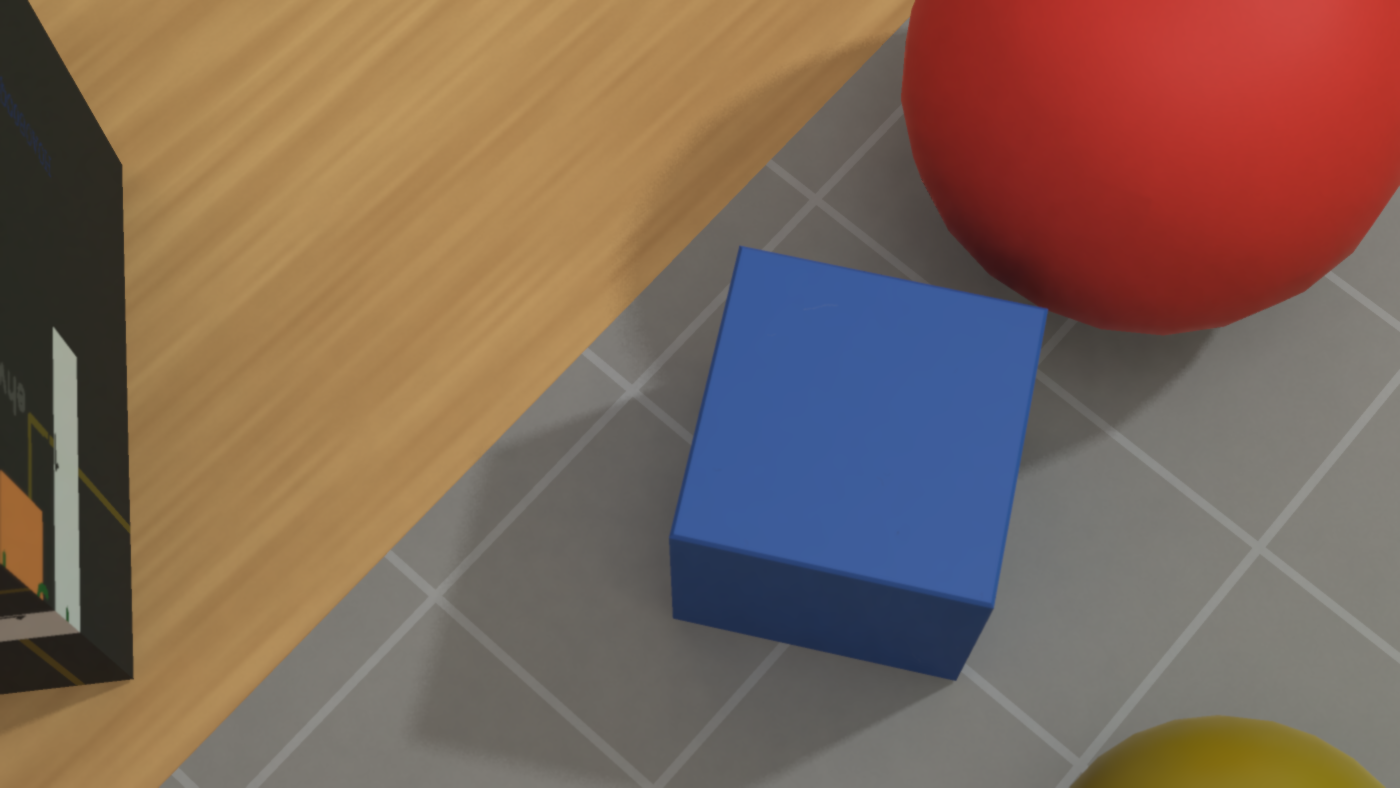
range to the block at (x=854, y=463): 11.6 inches
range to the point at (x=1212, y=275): 12.0 inches
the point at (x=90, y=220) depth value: 13.2 inches
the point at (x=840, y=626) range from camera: 12.4 inches
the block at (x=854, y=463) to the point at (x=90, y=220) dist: 5.2 inches
